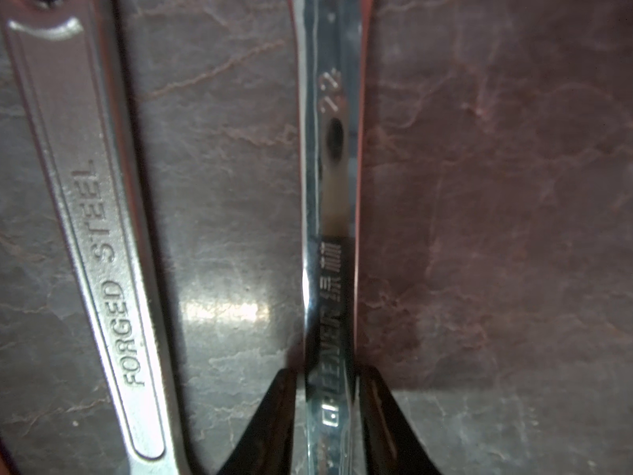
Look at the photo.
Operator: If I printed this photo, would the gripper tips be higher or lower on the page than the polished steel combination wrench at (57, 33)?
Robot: lower
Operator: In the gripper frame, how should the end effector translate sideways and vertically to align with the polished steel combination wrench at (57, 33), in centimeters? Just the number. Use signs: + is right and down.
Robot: -6.8, -10.0
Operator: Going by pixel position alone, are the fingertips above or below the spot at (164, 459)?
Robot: above
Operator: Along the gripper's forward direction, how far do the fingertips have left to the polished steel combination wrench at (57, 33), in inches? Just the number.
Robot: 0.7
